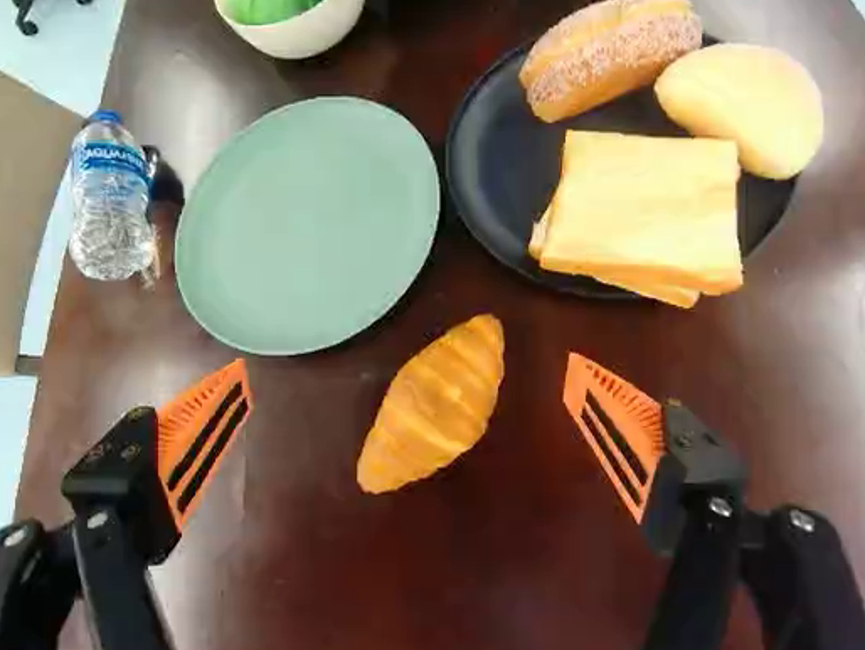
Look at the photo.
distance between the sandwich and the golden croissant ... 7 inches
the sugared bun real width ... 3 inches
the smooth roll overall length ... 4 inches
